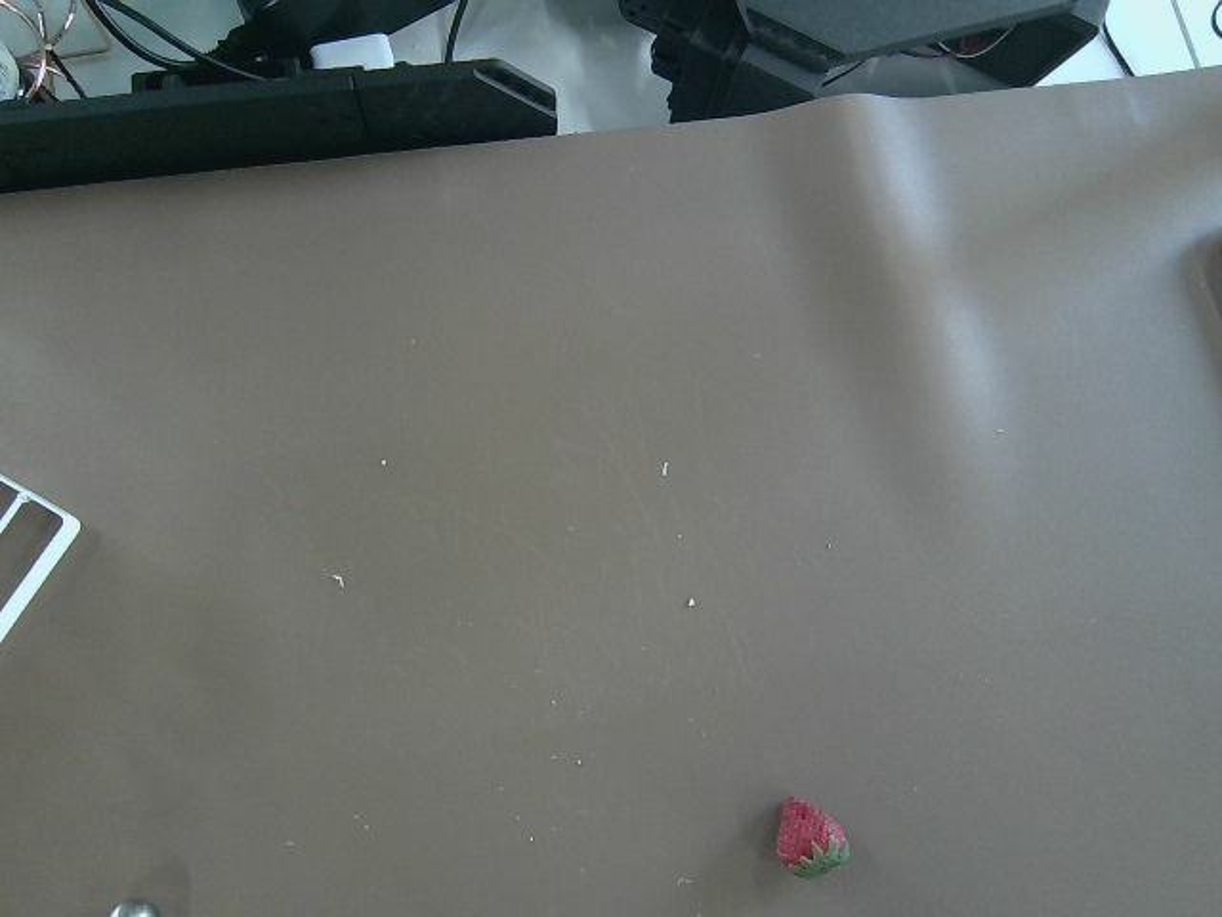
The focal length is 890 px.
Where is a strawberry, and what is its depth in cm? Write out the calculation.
Position in the image: (812, 845)
Opposite edges: (779, 827), (847, 861)
Span in pixels = sqrt((847 - 779)**2 + (861 - 827)**2) = 76 px
True span ~ 3.4 cm
Distance from the camera = focal length * true span / span in pixels = 890 * 3.4 / 76 = 39.8 cm
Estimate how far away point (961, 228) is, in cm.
52.3
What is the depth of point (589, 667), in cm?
44.5
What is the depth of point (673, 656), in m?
0.45
